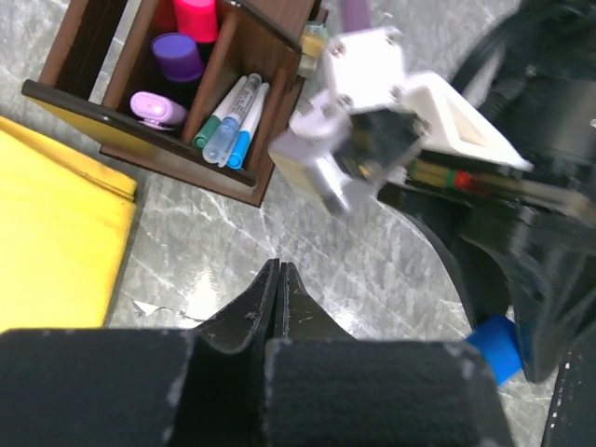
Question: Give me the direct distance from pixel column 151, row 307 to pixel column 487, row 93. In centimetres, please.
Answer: It's about 30.1 centimetres.

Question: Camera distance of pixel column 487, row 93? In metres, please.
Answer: 0.151 metres or so.

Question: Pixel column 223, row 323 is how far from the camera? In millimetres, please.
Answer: 83 millimetres from the camera.

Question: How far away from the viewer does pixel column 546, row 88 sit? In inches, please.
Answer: Approximately 5.2 inches.

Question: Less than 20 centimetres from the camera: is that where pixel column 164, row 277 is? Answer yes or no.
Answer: no

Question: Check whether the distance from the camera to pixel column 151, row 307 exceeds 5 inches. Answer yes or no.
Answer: yes

